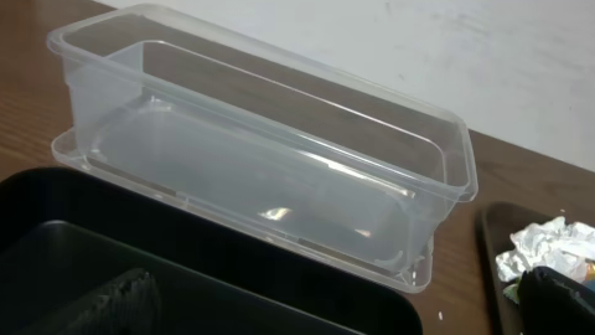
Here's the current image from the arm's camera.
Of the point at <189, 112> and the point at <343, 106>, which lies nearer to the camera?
the point at <189, 112>
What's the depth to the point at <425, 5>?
about 518 millimeters
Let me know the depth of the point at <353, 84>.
about 385 millimeters
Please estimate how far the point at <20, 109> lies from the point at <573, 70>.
about 654 millimeters
